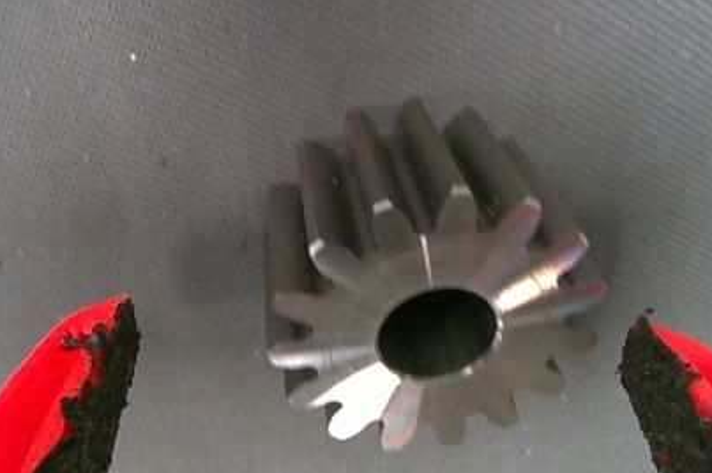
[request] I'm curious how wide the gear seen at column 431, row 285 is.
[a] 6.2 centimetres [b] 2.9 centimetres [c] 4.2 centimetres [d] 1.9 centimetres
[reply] c
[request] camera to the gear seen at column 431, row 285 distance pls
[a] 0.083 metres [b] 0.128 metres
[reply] a
